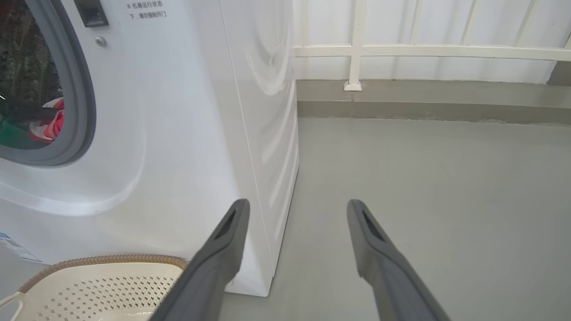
From where the picture was taken, the surface at column 37, row 200 is about 398 millimetres away.
The 3D distance between the surface at column 21, row 202 and the surface at column 428, row 88 comes to 1396 millimetres.
From the viewpoint of this photo, the surface at column 410, row 297 is 60 millimetres away.
